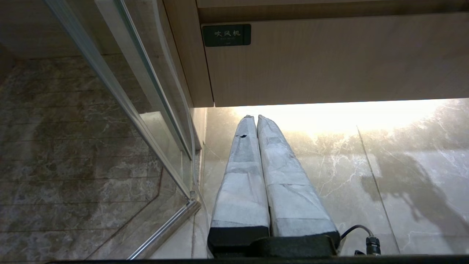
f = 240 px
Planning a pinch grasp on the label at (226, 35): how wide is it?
about 4.3 centimeters
